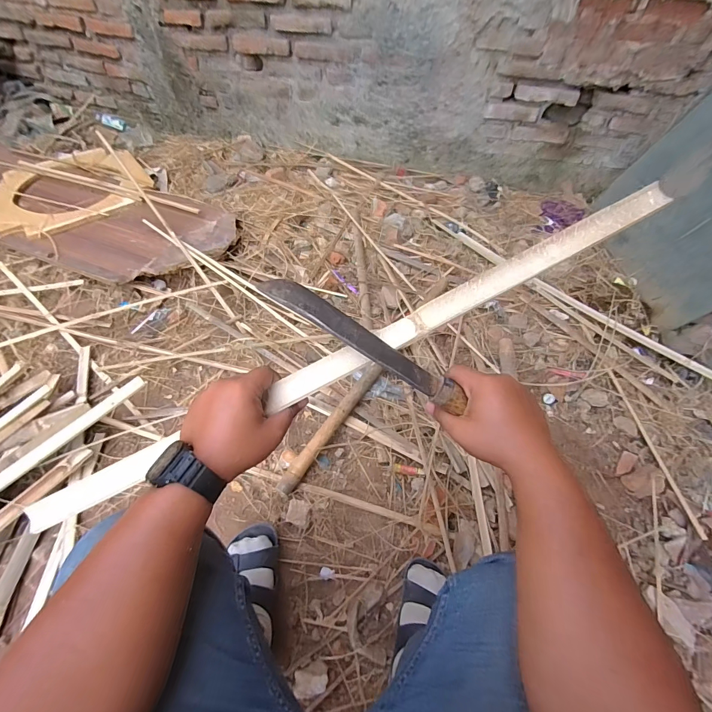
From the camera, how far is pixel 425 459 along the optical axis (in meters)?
0.812

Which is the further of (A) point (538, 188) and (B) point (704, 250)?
(A) point (538, 188)

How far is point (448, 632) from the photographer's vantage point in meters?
0.372

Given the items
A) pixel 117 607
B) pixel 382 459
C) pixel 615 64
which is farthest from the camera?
pixel 615 64

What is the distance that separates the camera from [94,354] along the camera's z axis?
0.966 meters

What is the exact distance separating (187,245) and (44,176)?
0.694 m

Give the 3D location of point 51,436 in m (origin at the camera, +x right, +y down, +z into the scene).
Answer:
(-0.655, 0.173, 0.773)

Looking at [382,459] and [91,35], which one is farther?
[91,35]

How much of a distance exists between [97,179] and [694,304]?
6.482 feet

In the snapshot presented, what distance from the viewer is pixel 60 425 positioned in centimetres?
78.5

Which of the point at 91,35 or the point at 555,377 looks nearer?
the point at 555,377

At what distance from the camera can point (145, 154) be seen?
1.433m

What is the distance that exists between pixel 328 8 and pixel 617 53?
0.931 metres

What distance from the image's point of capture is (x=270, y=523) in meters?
0.747

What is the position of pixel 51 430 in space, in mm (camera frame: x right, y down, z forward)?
(-662, 162, 779)

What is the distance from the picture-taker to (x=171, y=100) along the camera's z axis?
1.455 meters

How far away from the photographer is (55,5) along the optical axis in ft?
4.246

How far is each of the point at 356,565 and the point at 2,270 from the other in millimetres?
1321

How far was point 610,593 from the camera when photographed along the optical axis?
0.886ft

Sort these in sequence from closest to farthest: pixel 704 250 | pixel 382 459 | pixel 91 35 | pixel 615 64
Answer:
pixel 382 459, pixel 704 250, pixel 615 64, pixel 91 35

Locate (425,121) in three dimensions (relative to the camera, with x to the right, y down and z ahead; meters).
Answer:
(0.265, -0.894, 1.365)

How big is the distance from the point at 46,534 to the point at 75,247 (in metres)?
0.829

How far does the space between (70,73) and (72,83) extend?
0.042 metres
